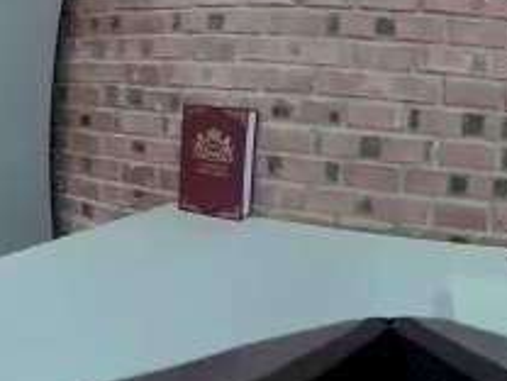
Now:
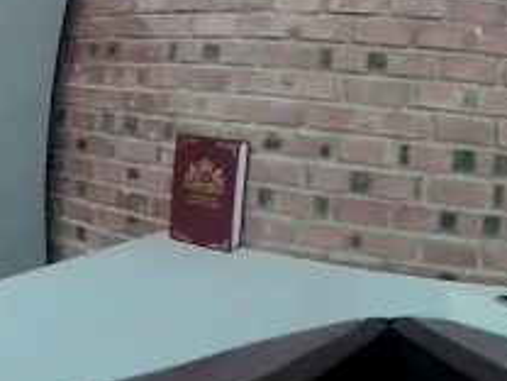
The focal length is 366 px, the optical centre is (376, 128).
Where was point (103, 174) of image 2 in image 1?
[108, 149]
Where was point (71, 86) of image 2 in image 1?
[73, 62]
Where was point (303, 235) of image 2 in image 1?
[313, 202]
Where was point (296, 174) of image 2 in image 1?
[305, 141]
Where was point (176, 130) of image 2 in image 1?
[182, 101]
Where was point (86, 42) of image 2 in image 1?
[87, 17]
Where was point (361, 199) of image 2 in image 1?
[372, 164]
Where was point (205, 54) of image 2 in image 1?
[210, 24]
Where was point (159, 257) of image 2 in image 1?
[168, 229]
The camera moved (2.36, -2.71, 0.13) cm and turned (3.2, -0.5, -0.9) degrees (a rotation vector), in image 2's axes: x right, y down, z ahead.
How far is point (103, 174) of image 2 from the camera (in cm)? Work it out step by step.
Match in image 1: (108, 149)
Lens distortion: too large to triangulate
Depth by eye ≈ 77.5 cm
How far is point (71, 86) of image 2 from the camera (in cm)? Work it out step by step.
Match in image 1: (73, 62)
Lens distortion: too large to triangulate
Depth by eye ≈ 79.7 cm
